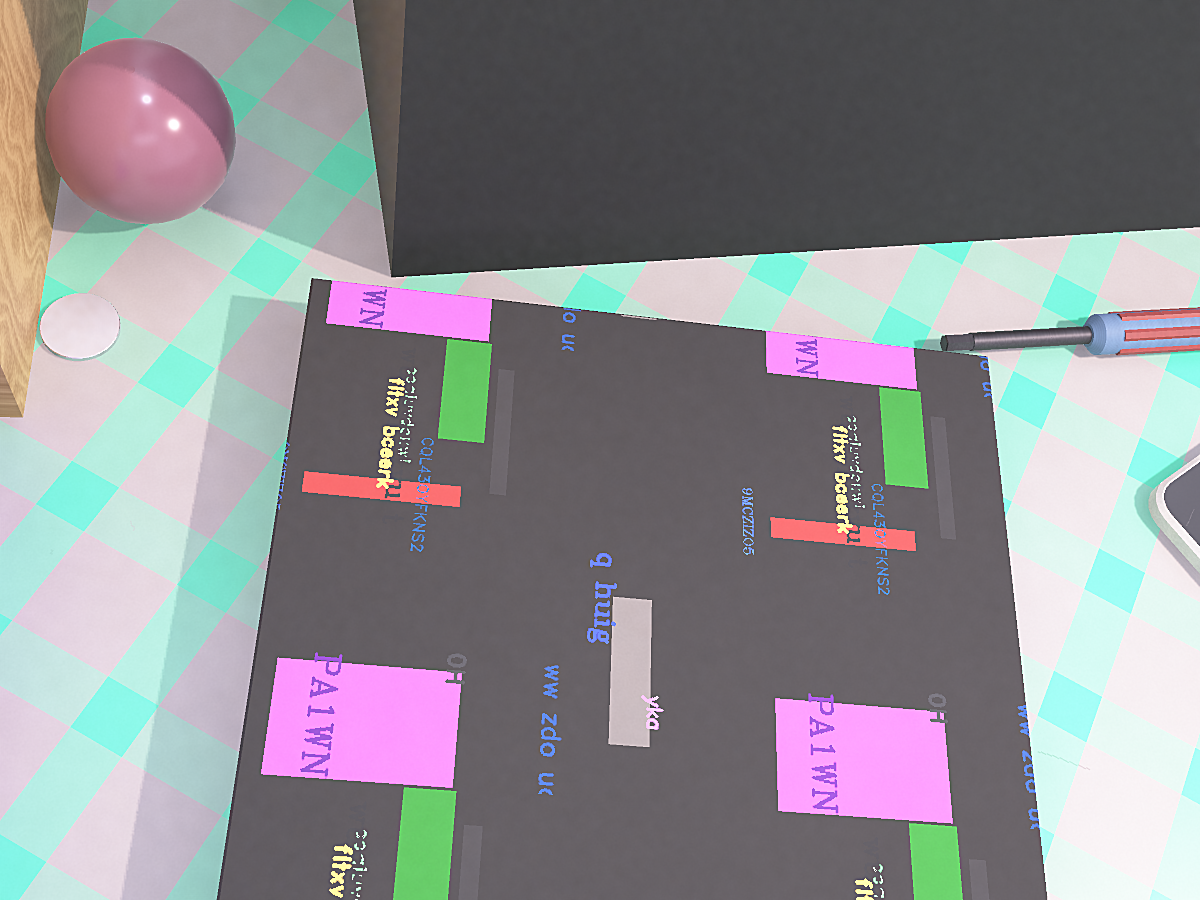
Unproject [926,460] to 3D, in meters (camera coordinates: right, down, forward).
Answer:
(0.101, 0.003, 0.433)

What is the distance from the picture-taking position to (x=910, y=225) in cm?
49.3

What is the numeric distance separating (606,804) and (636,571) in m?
0.067

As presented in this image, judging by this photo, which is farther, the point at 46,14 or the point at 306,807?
the point at 46,14

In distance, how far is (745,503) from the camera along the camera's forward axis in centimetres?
41.7

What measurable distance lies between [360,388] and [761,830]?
170mm

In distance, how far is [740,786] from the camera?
37.7cm

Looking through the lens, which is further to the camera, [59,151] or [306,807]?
[59,151]

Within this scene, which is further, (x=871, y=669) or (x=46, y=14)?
(x=46, y=14)

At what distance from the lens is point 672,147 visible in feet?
1.402

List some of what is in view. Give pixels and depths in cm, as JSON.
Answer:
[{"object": "coin", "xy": [80, 327], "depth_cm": 43.4}]

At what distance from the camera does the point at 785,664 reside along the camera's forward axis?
0.395m

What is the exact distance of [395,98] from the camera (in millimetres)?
399

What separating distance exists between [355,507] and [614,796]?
0.354ft

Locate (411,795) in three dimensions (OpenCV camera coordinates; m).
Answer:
(-0.049, 0.089, 0.362)

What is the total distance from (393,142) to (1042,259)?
0.799 ft

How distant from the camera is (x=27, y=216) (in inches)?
16.45

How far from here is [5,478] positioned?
411 millimetres
